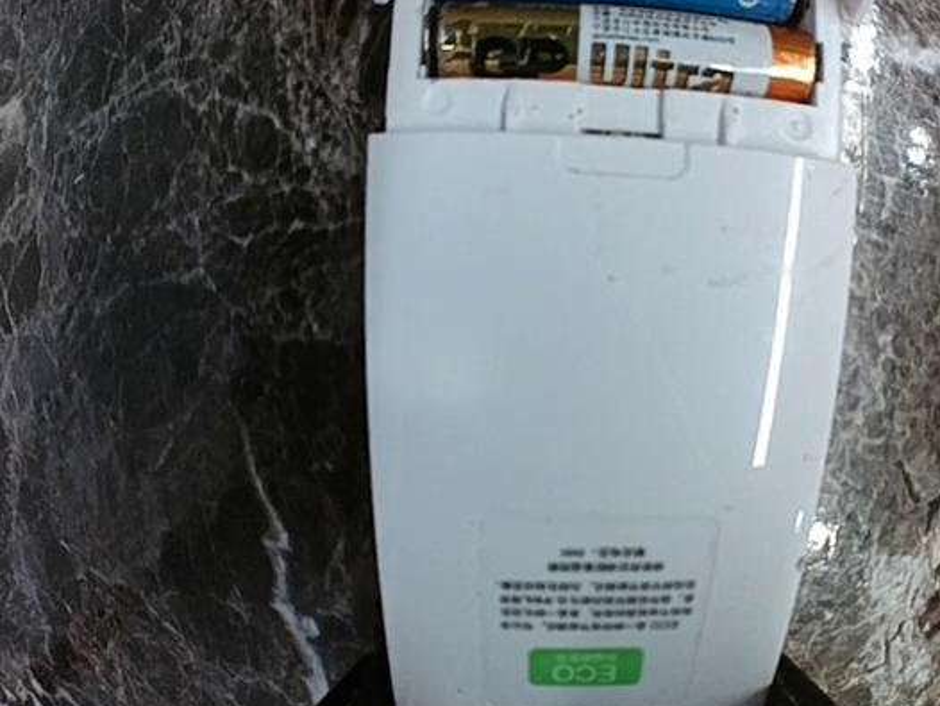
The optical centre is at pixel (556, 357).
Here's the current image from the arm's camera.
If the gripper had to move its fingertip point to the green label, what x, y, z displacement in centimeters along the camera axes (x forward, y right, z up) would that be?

(-1.9, 0.0, 1.4)

